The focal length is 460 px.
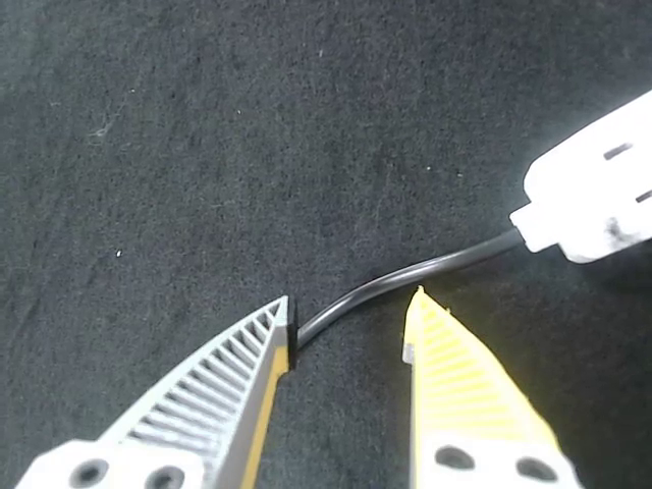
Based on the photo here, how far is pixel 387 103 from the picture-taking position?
0.117m

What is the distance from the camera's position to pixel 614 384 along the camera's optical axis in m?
0.094

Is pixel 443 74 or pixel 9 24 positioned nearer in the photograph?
pixel 443 74

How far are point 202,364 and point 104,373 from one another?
0.211ft

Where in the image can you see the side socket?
(596,178)

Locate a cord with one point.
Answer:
[408,276]

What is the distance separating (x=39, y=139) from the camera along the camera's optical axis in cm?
15.6

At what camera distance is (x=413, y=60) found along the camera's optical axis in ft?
0.382

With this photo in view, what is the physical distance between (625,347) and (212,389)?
83 millimetres

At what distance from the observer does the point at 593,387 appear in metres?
0.096

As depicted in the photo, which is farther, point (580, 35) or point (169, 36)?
point (169, 36)

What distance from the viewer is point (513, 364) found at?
10.1cm

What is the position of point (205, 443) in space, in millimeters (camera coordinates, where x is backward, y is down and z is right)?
(-72, 31, -19)

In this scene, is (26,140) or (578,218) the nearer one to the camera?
(578,218)

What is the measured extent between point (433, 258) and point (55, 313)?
0.385ft

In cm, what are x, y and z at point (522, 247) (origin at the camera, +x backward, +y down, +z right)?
(-10.3, 0.1, 4.4)

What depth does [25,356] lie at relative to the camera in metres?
0.147

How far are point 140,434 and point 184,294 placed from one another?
0.199 feet

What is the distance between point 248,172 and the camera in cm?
12.8
